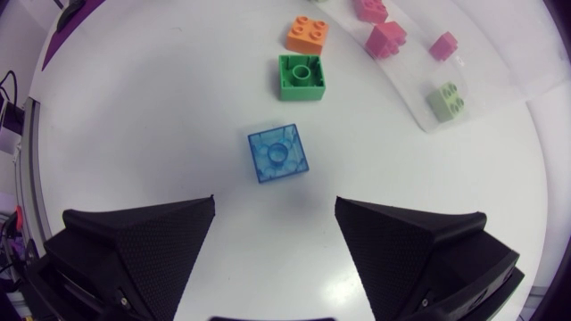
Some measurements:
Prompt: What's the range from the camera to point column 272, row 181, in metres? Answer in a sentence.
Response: Along the camera's viewing axis, point column 272, row 181 is 0.142 m out.

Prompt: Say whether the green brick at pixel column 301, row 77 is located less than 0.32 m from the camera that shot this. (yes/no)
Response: Yes

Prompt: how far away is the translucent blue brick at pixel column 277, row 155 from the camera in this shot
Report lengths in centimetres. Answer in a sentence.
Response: Relative to the camera, the translucent blue brick at pixel column 277, row 155 sits at a depth of 13.4 cm.

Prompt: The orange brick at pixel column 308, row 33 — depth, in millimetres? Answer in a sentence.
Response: Along the camera's viewing axis, the orange brick at pixel column 308, row 33 is 153 mm out.

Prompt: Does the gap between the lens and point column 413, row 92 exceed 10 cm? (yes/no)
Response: Yes

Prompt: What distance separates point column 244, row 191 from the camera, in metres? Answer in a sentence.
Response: In this image, the depth of point column 244, row 191 is roughly 0.140 m.

